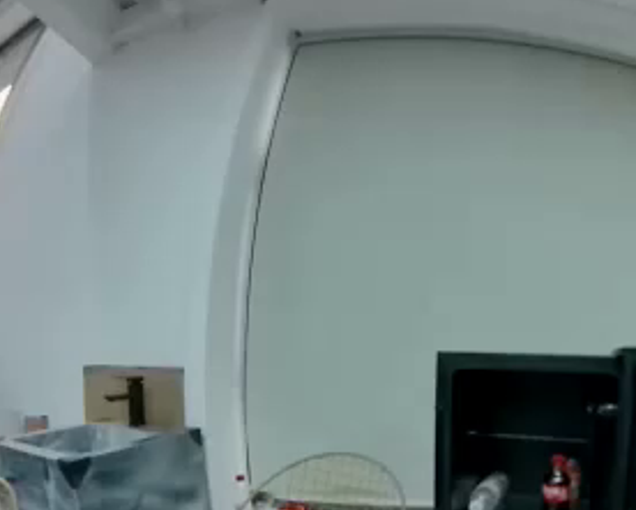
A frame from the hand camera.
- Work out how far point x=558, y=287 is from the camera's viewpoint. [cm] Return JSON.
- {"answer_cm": 104.9}
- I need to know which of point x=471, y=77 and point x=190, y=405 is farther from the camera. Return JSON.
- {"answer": "point x=471, y=77"}
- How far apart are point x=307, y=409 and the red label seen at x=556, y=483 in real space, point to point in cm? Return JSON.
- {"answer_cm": 99.3}
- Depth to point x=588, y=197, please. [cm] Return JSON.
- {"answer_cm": 110.3}
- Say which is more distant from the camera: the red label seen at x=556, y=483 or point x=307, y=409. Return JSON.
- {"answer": "point x=307, y=409"}
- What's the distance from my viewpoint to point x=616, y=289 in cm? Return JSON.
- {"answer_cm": 95.8}
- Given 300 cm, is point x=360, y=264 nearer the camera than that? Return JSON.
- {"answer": true}
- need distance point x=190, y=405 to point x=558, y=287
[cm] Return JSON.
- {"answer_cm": 139.6}
